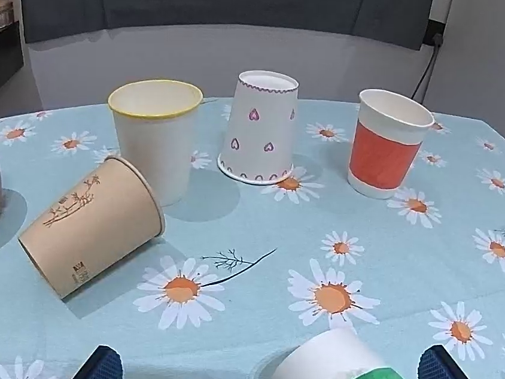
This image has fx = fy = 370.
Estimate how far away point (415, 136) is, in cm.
29.1
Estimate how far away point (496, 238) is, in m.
0.337
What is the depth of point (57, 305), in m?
0.218
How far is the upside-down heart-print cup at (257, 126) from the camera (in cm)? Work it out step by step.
Actual size ~ 6.1 cm
Edge pixels: (227, 120), (294, 135)
Size in pixels = sqrt((294 - 227)**2 + (135 - 120)**2) = 69 px
Depth = focal length * actual size / size in pixels = 370 * 6.1 / 69 = 32.7 cm
